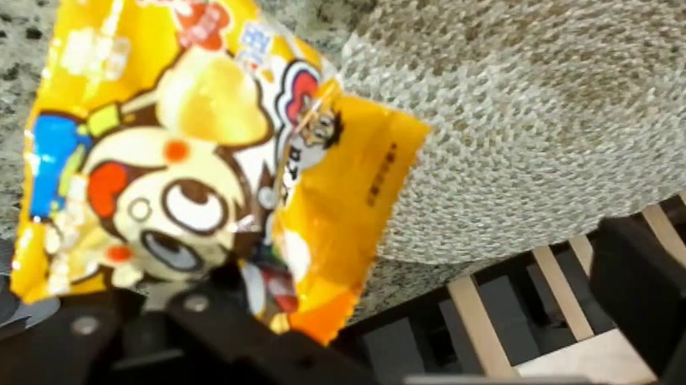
Which one is closer up, the yellow-orange packet seen at <169, 153> or the surface at <653, 124>? Reply in plain English. Of the yellow-orange packet seen at <169, 153> and the surface at <653, 124>, nearest the camera position is the yellow-orange packet seen at <169, 153>.
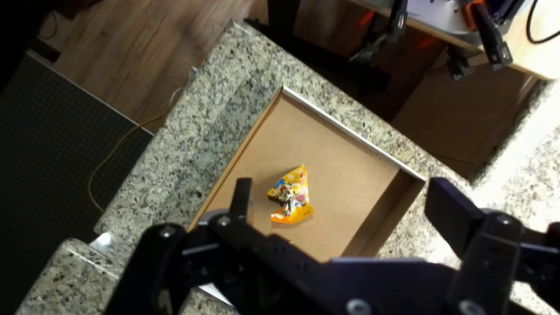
Which one is closer up, the orange packet seen at <292, 197> or the surface at <515, 78>? Reply in plain English. Of the orange packet seen at <292, 197> and the surface at <515, 78>, nearest the camera position is the orange packet seen at <292, 197>.
